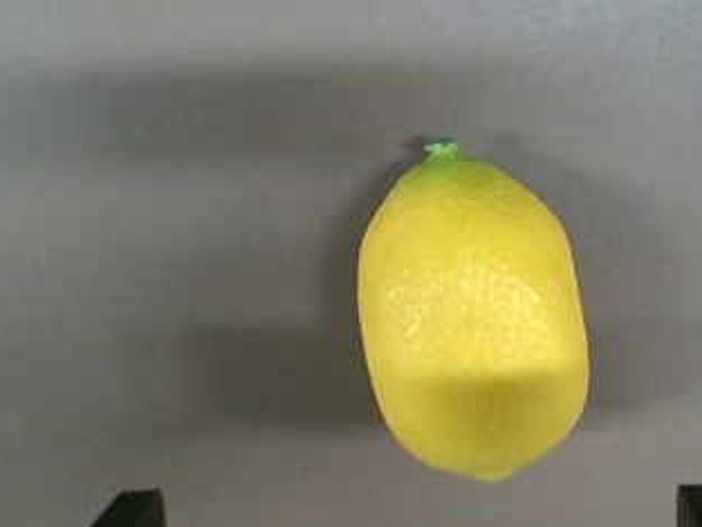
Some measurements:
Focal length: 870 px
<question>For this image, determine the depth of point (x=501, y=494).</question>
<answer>Roughly 0.280m.</answer>
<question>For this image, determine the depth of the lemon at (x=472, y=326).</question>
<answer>Roughly 0.207m.</answer>
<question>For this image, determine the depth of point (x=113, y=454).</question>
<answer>Roughly 0.296m.</answer>
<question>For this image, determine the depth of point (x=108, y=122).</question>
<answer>Roughly 0.266m.</answer>
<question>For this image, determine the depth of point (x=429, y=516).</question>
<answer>Roughly 0.286m.</answer>
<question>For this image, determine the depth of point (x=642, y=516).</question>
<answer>Roughly 0.274m.</answer>
